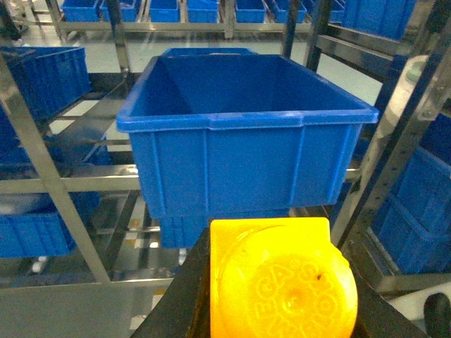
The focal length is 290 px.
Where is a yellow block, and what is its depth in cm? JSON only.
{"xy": [284, 284], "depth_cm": 6.2}
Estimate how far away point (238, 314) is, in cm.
6.1
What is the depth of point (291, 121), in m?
0.376
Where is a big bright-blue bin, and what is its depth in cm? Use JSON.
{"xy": [235, 133], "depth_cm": 38.4}
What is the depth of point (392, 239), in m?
0.835
